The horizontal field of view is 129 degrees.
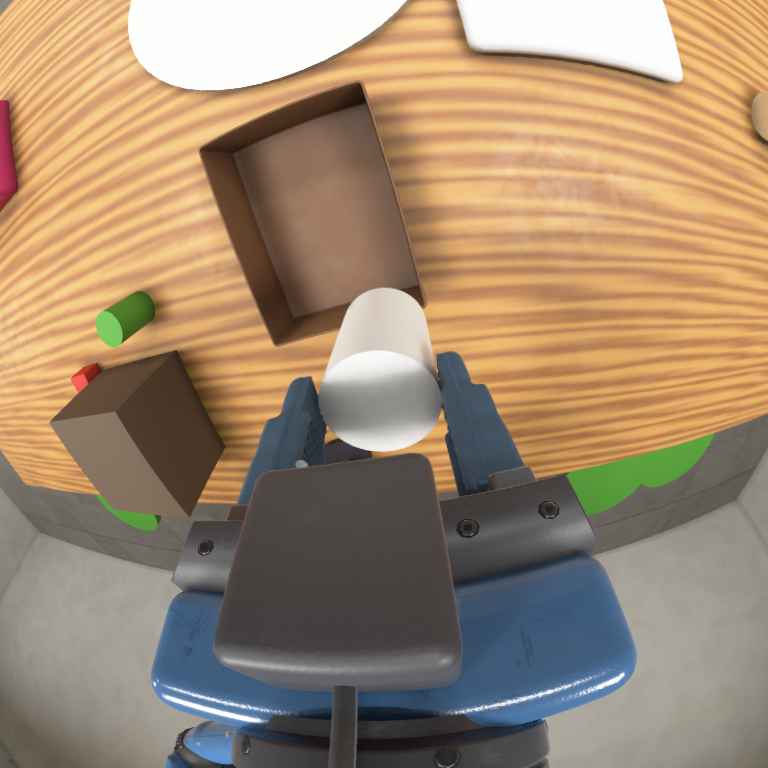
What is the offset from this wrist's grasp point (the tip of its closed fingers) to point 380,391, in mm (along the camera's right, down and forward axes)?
(1, 0, -9)

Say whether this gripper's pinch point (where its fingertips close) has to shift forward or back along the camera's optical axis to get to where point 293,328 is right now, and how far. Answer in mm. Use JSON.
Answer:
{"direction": "forward", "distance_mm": 279}

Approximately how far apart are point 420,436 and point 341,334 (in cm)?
6.6

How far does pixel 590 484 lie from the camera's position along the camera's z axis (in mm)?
1055

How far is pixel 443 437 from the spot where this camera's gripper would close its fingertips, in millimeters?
452

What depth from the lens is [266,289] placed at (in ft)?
1.32

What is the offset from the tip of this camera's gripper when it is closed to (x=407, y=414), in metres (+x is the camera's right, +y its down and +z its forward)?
(0.013, 0.011, -0.002)

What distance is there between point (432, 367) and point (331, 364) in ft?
0.15

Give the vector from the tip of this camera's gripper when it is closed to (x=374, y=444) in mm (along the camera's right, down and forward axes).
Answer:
(-2, 27, 8)

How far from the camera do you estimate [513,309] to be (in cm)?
45.8

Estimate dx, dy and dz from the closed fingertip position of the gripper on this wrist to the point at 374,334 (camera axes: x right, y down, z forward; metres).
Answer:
(-0.002, -0.025, -0.005)

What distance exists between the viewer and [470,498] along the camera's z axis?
7.0 cm

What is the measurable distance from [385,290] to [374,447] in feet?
0.33

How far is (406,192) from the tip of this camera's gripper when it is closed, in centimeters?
33.0

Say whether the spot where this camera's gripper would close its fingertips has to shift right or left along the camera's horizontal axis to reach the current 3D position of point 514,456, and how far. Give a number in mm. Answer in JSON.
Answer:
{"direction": "right", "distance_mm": 39}

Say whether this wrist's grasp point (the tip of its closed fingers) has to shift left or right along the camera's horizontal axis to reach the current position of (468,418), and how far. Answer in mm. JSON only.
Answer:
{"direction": "right", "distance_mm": 30}

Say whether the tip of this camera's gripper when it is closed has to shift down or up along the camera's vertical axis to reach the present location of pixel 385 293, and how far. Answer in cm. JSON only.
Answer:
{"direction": "up", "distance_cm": 5.8}

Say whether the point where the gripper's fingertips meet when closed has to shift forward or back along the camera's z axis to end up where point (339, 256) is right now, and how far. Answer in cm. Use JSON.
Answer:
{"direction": "forward", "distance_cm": 26.7}

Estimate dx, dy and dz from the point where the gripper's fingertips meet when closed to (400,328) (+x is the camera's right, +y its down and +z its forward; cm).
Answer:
(1.0, -2.9, 0.4)

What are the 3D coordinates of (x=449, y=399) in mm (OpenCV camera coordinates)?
(23, 5, 119)
